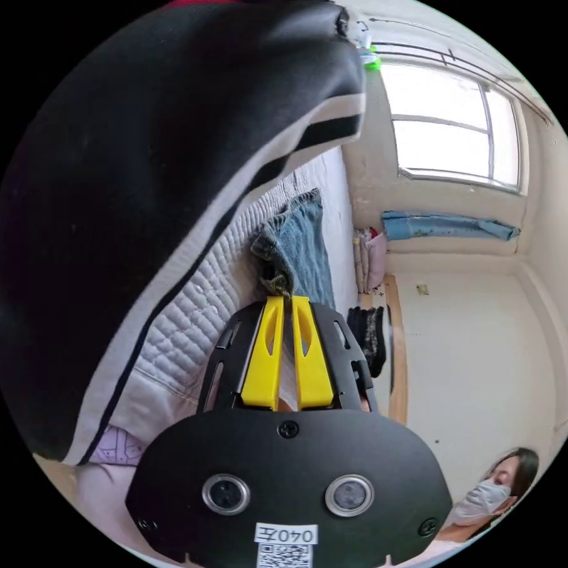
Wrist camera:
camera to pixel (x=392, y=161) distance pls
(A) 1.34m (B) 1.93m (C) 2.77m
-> (A) 1.34m
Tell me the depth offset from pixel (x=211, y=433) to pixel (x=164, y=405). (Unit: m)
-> 0.03m
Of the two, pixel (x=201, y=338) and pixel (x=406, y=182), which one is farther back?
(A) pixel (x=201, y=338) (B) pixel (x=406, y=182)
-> (B) pixel (x=406, y=182)
